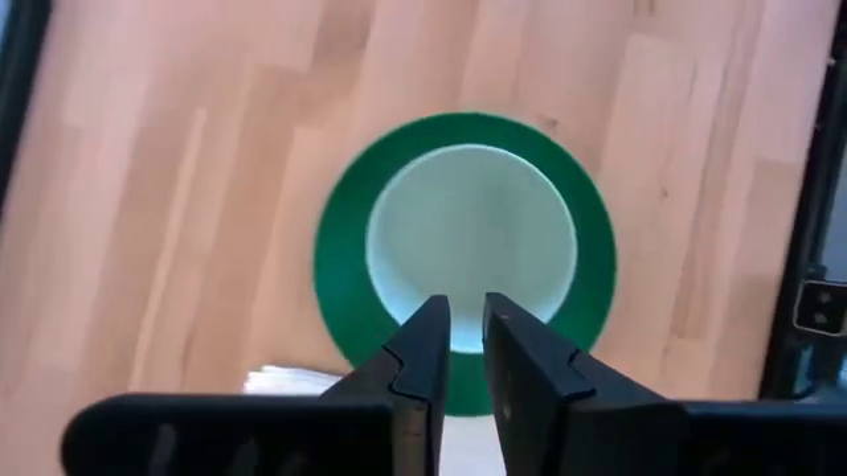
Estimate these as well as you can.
How far apart are the jaw tips and the bowl @ column 471, row 251?
=> approximately 27 centimeters
